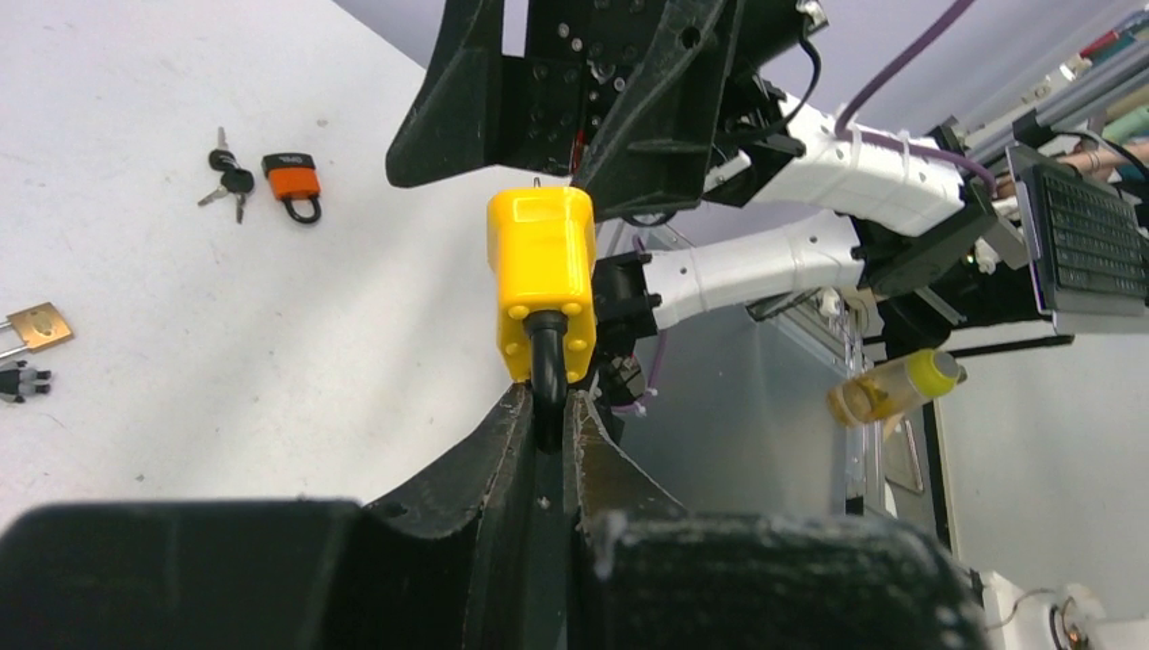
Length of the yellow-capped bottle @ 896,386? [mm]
183 millimeters
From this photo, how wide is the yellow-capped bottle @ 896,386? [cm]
7.2 centimeters
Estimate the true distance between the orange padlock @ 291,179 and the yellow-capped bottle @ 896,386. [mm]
808 millimeters
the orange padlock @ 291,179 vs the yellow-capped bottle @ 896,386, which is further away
the yellow-capped bottle
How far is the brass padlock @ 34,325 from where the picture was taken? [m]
0.414 meters
